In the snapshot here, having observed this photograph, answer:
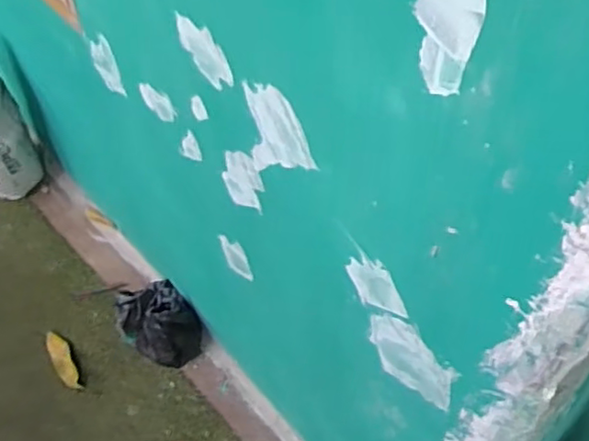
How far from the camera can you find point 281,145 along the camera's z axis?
758 mm

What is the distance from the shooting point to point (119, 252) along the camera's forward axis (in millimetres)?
1943

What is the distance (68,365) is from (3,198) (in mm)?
716

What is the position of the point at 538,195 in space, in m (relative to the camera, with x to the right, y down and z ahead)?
(0.174, -0.018, 0.460)

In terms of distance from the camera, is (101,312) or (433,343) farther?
(101,312)

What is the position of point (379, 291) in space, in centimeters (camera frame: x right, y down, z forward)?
(10.0, 8.4, 76.9)

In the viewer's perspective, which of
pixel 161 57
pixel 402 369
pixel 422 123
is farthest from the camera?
pixel 161 57

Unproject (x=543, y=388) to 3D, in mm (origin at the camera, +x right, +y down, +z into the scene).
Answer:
(232, 156, 598)

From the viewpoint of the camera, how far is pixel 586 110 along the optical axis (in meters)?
0.392

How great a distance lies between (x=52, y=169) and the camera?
7.139 feet

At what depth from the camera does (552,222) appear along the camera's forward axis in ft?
1.523

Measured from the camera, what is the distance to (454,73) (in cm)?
47.0

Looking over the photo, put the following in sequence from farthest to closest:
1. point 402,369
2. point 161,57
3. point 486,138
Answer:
point 161,57, point 402,369, point 486,138

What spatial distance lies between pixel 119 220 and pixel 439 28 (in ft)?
4.936

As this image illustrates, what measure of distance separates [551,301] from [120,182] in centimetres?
133.8

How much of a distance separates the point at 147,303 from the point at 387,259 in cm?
102.2

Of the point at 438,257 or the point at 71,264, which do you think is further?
the point at 71,264

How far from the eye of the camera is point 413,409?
871 millimetres

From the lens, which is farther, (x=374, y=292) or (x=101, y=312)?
(x=101, y=312)

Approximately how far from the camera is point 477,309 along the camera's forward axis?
60.8 centimetres

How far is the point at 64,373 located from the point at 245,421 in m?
0.488

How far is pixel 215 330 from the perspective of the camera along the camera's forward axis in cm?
161.3

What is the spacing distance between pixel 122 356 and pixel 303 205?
103.2 cm
